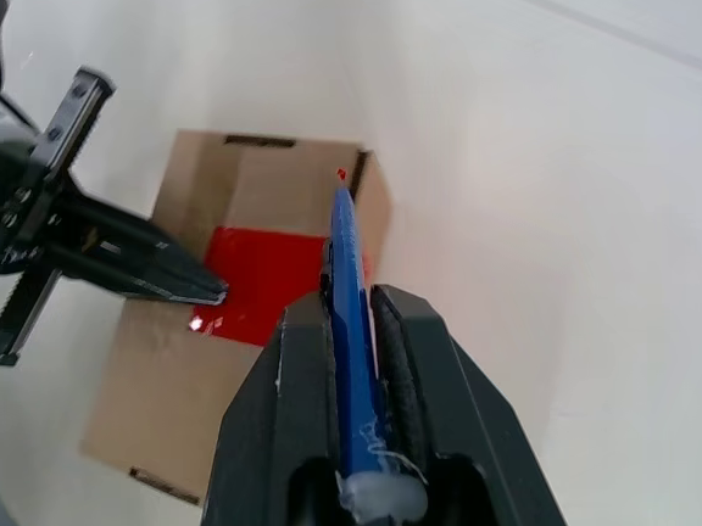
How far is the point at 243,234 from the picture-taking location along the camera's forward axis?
0.192 meters

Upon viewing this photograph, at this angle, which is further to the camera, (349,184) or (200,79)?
(200,79)

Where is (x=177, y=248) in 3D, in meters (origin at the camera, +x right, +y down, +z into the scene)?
(-0.067, -0.006, 0.184)

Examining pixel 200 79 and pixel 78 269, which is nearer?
pixel 78 269

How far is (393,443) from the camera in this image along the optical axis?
0.065 meters

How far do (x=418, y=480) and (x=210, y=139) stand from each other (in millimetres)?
185

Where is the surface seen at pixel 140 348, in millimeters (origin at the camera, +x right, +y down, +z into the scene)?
(-87, 36, 195)

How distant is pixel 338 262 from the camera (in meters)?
0.099

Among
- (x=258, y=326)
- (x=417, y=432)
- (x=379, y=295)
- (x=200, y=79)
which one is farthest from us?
(x=200, y=79)

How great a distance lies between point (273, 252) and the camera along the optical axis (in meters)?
0.186

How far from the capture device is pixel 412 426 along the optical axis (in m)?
0.063

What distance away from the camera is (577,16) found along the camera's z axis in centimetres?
23.5

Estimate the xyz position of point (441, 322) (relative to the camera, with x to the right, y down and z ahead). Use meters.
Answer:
(0.014, 0.009, 0.077)

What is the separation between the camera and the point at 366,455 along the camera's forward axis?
0.062 metres

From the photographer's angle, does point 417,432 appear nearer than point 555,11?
Yes

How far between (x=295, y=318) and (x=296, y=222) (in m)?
0.114

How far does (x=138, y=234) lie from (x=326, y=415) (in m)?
0.149

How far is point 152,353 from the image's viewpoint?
0.193m

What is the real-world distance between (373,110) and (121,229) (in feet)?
0.462

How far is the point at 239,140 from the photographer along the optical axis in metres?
0.205

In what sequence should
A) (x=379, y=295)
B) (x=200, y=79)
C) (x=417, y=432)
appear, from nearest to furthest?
1. (x=417, y=432)
2. (x=379, y=295)
3. (x=200, y=79)

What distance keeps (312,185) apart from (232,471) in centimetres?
14.4

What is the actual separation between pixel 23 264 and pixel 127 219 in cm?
4.2
